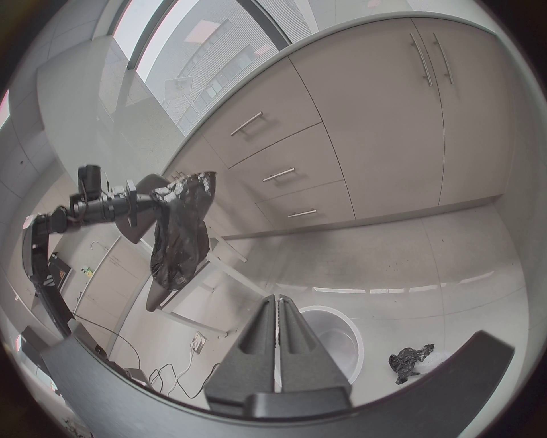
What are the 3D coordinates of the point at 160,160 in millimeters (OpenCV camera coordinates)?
(-1008, -516, 1065)

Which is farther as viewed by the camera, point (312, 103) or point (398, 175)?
point (398, 175)

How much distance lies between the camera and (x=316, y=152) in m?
0.469

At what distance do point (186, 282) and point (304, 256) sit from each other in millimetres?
583

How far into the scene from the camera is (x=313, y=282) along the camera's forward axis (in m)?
0.646

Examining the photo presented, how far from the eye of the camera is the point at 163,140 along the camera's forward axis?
1.063 meters

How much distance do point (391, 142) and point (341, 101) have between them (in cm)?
19.7

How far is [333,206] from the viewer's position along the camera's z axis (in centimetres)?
61.6

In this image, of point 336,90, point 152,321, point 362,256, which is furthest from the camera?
point 152,321

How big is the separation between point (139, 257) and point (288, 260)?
2.458 metres

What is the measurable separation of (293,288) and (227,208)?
0.594 m

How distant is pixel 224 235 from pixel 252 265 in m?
0.404

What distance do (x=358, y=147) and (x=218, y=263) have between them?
0.623 meters

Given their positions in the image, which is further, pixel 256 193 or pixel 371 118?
pixel 256 193

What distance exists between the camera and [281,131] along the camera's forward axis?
45.4cm

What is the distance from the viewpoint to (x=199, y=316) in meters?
0.839

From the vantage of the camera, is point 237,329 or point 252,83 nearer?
point 252,83

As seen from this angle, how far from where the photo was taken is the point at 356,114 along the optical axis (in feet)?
1.105

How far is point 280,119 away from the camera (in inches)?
16.66

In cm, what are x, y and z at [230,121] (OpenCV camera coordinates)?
(-15.7, -35.4, 47.0)

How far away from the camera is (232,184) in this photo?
71.5 cm

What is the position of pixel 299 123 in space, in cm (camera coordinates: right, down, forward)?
(8.3, -30.1, 41.4)

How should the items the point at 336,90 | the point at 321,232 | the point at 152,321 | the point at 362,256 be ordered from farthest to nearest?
1. the point at 152,321
2. the point at 321,232
3. the point at 362,256
4. the point at 336,90
